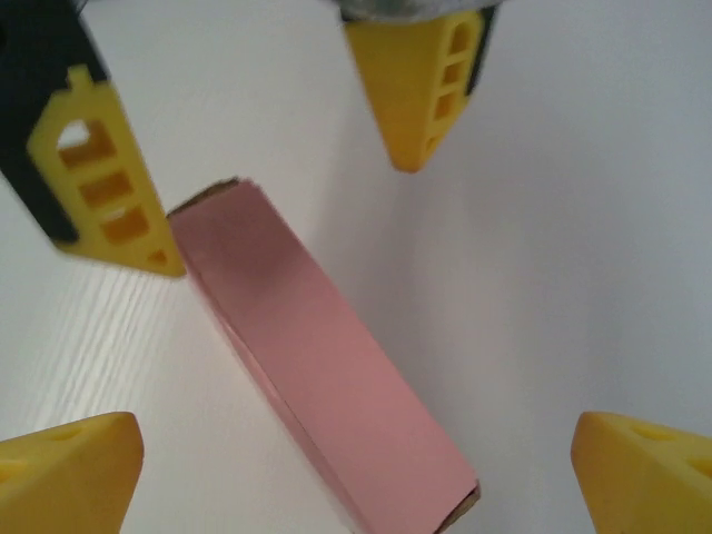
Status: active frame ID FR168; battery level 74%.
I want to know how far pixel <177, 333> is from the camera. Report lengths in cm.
24.0
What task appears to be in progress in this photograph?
A gripper appears to be positioned to grasp a pink box.
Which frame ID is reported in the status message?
The reported frame ID is FR168.
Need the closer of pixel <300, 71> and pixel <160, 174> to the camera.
pixel <160, 174>
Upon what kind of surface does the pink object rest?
It rests on a plain, pale surface that appears white or light grey.
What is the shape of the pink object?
It is a long, narrow rectangular block shape.
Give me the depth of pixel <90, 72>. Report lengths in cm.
8.9
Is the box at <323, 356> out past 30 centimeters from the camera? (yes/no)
no
